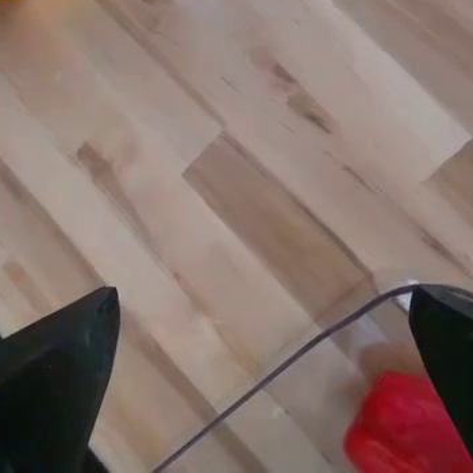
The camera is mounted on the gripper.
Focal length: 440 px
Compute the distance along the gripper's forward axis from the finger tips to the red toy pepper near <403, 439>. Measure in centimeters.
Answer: 6.2 centimeters
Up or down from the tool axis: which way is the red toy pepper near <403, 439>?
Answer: down
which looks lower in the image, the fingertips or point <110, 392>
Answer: point <110, 392>
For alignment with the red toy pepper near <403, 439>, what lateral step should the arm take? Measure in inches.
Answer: right 2.7 inches
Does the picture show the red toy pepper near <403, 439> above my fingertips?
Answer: no
